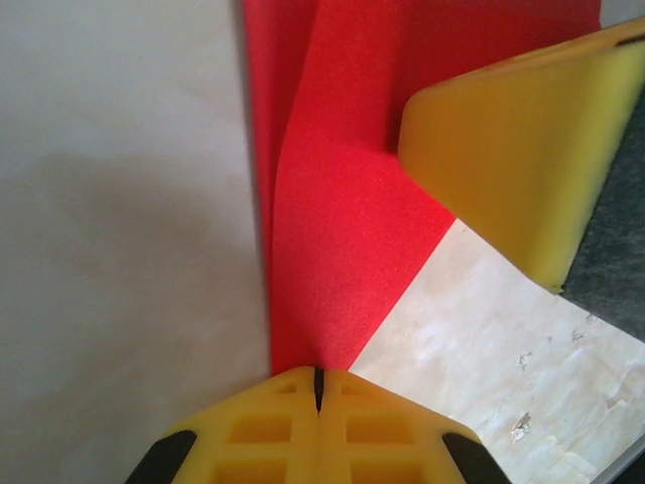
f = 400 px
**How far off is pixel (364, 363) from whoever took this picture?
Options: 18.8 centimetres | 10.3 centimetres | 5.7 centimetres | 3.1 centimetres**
10.3 centimetres

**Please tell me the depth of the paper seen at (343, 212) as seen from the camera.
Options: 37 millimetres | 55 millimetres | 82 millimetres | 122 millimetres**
82 millimetres

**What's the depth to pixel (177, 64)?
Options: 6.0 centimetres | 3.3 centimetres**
6.0 centimetres

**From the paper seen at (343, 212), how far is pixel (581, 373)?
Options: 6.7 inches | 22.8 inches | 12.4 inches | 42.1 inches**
6.7 inches

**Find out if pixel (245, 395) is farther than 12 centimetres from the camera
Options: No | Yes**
No

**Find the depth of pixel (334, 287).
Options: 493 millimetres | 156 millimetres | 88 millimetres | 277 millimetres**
88 millimetres

